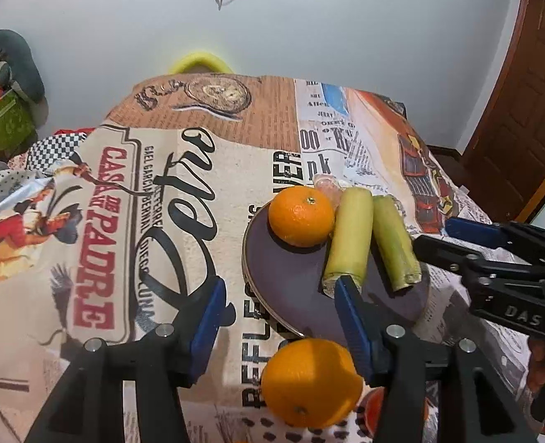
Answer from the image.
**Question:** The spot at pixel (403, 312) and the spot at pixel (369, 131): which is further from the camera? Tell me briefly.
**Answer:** The spot at pixel (369, 131) is farther.

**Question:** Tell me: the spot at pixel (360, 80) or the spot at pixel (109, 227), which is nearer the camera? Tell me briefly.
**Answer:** the spot at pixel (109, 227)

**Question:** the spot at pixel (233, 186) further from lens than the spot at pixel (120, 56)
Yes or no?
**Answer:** no

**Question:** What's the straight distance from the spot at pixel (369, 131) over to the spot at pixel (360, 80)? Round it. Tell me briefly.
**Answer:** I get 107 centimeters.

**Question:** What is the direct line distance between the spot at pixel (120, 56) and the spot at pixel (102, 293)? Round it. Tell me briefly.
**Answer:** Approximately 121 centimeters.

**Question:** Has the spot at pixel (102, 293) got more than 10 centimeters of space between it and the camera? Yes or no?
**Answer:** yes

